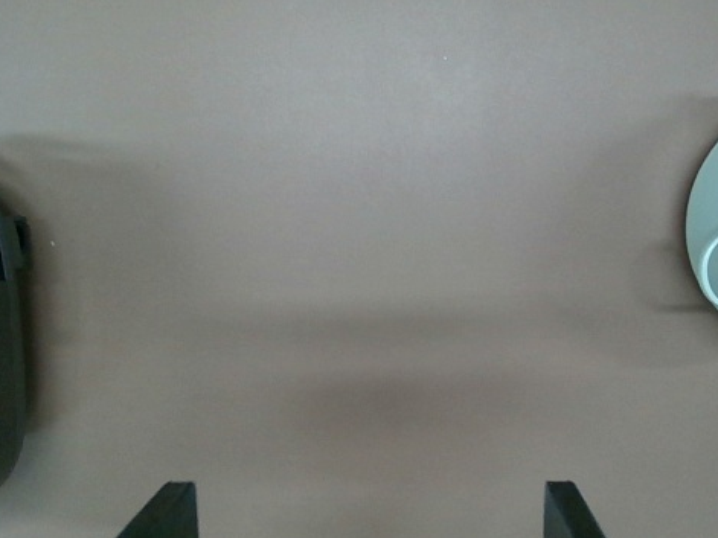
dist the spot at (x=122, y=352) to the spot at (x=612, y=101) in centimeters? Straight line: 56.4 centimeters.
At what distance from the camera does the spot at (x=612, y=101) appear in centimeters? The depth is 56.0 centimeters.
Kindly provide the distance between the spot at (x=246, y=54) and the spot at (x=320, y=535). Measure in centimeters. About 51.4 centimeters.
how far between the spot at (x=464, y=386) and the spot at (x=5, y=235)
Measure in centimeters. I'd say 47.1 centimeters.
